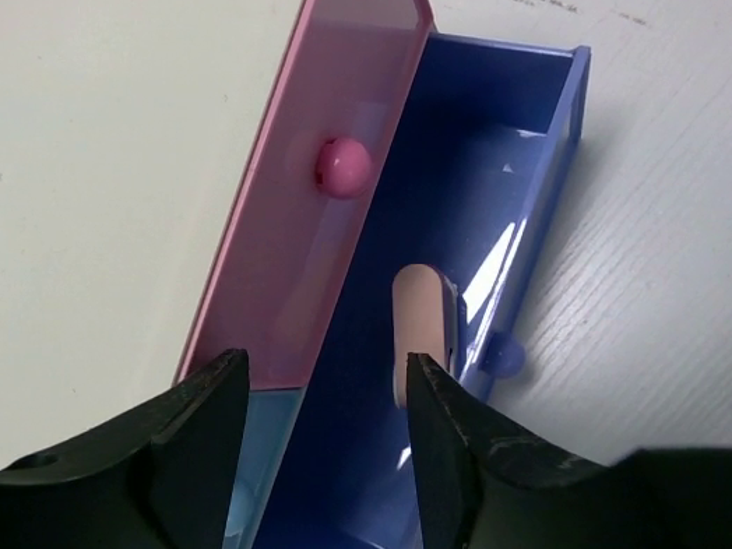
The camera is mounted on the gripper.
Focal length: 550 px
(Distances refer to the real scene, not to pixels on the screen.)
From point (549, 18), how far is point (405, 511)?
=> They're about 256 millimeters apart.
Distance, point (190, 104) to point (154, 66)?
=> approx 19 millimeters
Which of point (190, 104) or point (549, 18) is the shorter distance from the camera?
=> That would be point (190, 104).
